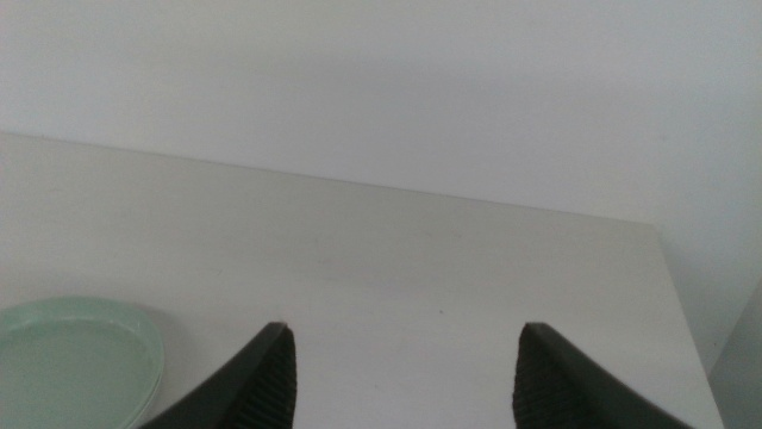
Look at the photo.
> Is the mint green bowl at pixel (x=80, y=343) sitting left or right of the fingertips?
Left
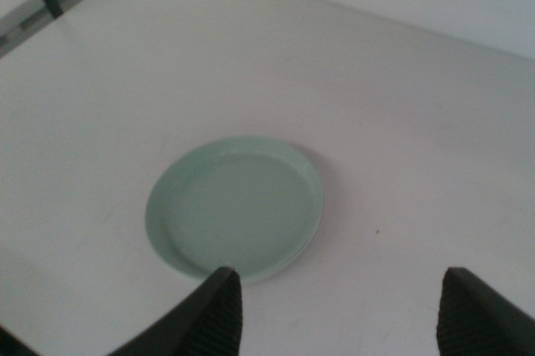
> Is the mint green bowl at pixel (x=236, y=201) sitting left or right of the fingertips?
Left
